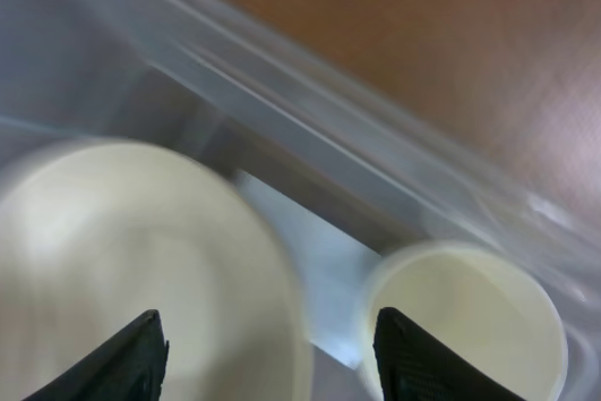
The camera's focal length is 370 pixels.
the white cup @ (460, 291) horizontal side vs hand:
right
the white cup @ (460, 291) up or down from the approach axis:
down
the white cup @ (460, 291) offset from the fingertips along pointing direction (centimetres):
11.2
